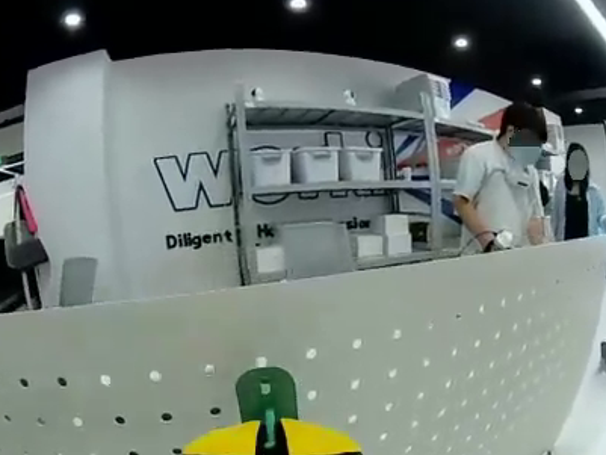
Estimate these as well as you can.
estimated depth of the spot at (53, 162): 6 feet.
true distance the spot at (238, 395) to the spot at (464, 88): 14 feet.
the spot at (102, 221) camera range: 6 feet.
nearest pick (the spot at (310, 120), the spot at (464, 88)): The spot at (310, 120).
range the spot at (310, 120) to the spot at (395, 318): 8 feet.
